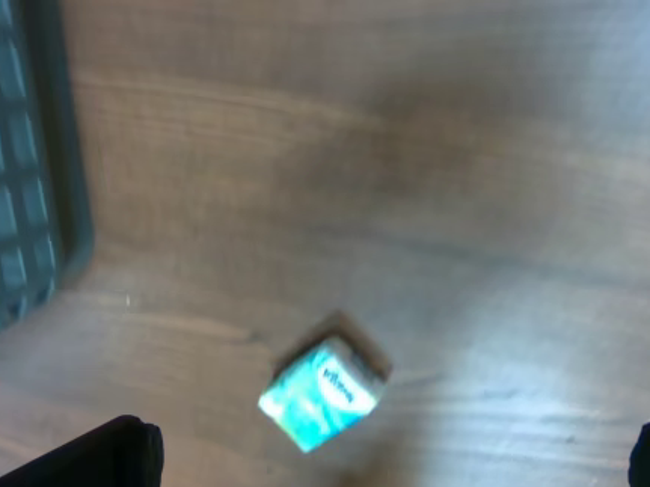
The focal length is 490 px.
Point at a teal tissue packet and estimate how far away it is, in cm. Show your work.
Location: (321, 394)
Endpoints: (286, 432), (361, 357)
Size in pixels = √((361 − 286)² + (432 − 357)²) = 106 px
Actual size ≈ 7.4 cm
Distance from the camera = focal length × actual size / size in pixels = 490 × 7.4 / 106 = 34.2 cm
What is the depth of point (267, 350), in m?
0.35
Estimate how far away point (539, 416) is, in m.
0.32
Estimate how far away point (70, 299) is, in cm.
37.9
